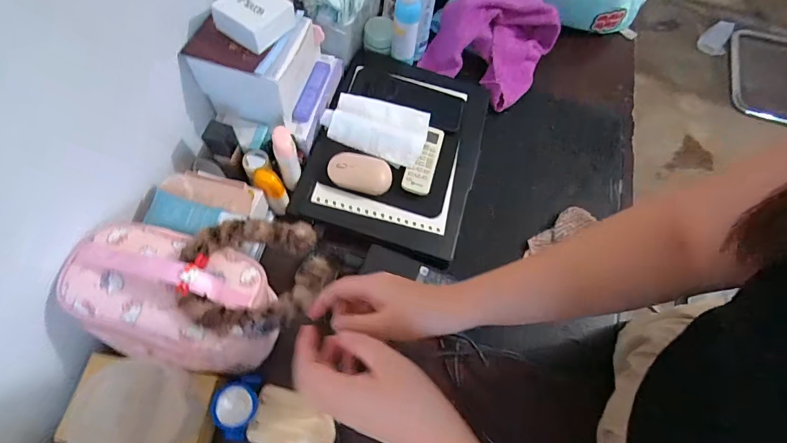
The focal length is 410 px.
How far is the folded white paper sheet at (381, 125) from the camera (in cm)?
68.6
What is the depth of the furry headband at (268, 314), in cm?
48.5
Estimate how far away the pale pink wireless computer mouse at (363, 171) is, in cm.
65.3
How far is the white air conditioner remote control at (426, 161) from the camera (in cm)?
67.5
